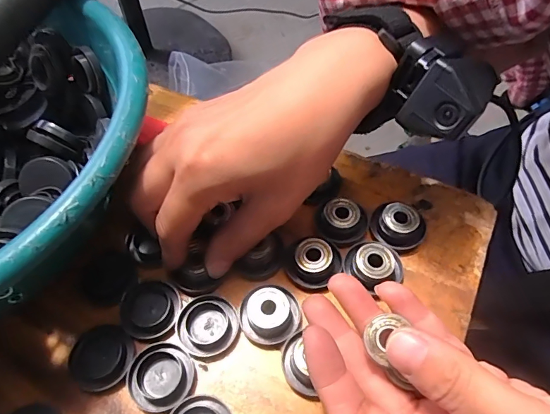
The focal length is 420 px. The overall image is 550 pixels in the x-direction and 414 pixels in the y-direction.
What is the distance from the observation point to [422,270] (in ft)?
0.796

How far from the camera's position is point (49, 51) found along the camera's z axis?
284 mm

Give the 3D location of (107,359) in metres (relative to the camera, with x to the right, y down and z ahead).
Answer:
(-0.088, 0.080, 0.215)

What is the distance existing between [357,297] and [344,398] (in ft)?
0.144

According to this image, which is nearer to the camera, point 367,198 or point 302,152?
point 302,152

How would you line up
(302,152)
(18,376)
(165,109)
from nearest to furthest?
(302,152) < (18,376) < (165,109)

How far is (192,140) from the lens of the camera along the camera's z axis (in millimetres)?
187

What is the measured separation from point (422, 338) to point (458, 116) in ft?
0.314

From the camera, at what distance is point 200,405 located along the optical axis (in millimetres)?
202

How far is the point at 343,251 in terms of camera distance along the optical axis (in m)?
0.251

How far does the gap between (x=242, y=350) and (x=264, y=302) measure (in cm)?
2.8

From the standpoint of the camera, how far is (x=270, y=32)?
126.9cm

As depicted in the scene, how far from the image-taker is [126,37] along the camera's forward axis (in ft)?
0.781

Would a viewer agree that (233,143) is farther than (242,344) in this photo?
No

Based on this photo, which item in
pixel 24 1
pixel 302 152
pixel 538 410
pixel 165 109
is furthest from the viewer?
pixel 165 109

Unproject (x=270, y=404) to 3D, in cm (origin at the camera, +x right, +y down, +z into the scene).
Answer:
(-0.2, 9.7, 20.3)

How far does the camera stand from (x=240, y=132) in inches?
7.30

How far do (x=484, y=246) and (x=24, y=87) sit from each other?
327mm

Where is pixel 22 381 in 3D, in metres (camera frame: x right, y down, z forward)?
(-0.131, 0.090, 0.211)

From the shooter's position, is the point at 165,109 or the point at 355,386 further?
the point at 165,109

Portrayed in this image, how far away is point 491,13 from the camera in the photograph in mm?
208

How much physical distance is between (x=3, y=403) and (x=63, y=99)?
19.7cm

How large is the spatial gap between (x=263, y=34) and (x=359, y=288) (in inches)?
47.99
